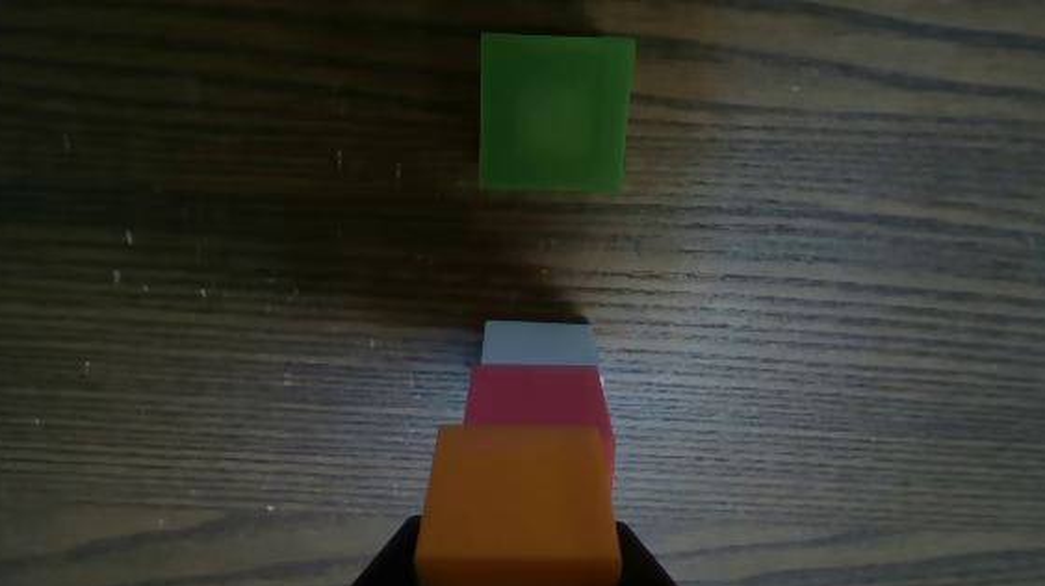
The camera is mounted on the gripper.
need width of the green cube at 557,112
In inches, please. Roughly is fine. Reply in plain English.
Side to side, the width of the green cube at 557,112 is about 1 inch.
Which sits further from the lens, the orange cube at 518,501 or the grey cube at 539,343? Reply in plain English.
For the grey cube at 539,343 versus the orange cube at 518,501, the deeper object is the grey cube.
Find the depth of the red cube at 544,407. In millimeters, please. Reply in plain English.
The camera is separated from the red cube at 544,407 by 112 millimeters.
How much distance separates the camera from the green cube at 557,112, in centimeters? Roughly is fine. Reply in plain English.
From where the picture was taken, the green cube at 557,112 is about 11 centimeters away.
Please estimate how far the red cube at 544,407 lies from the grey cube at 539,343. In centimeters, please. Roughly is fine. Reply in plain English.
distance from the red cube at 544,407 to the grey cube at 539,343 is roughly 3 centimeters
